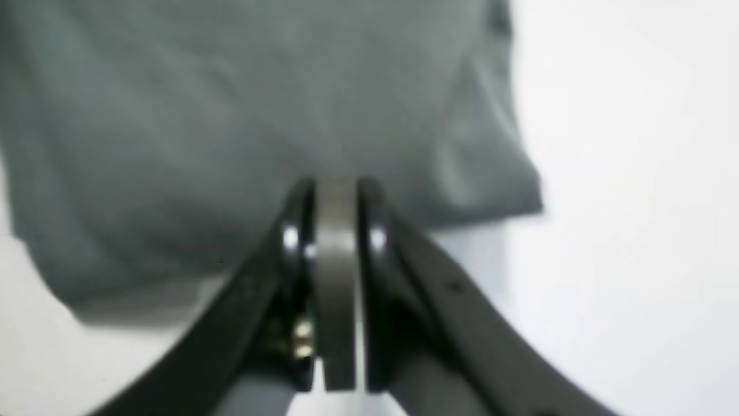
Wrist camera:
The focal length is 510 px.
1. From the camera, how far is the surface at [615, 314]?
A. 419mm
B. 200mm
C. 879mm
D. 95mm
B.
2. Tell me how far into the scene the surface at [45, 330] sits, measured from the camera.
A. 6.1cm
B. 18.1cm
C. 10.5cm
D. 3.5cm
B.
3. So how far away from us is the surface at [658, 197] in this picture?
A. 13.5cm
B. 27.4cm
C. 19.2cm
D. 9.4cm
C.
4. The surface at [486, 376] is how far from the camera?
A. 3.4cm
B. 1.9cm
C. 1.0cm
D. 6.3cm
D.
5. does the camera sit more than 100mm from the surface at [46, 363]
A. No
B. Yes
B.
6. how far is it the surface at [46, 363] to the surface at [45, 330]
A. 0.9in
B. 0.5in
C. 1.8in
B.
